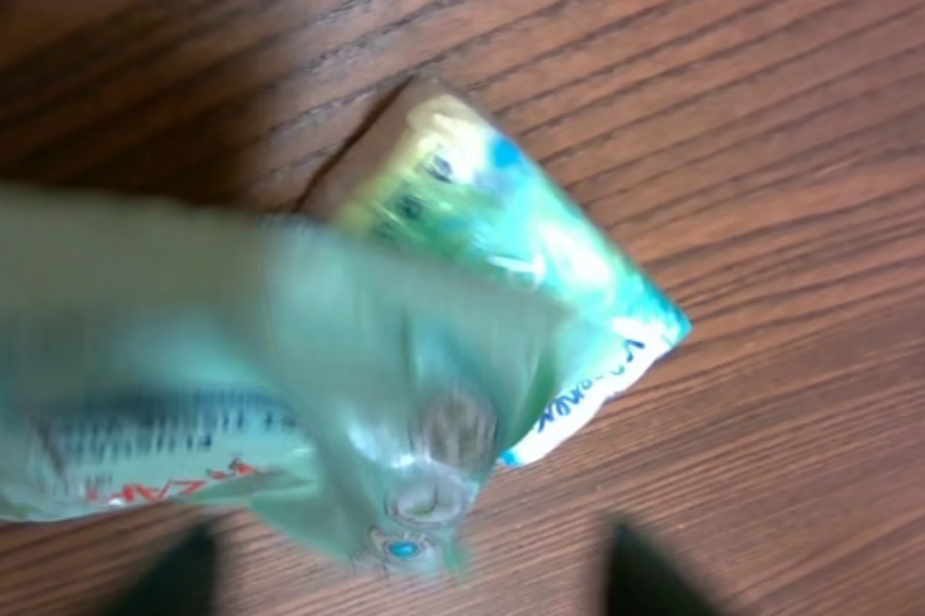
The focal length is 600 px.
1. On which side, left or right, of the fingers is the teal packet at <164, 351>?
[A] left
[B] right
A
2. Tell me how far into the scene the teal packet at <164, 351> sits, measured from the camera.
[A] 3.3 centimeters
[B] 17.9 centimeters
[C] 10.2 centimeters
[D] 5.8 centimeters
C
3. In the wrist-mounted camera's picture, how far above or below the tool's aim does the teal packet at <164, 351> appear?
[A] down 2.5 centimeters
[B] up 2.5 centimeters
B
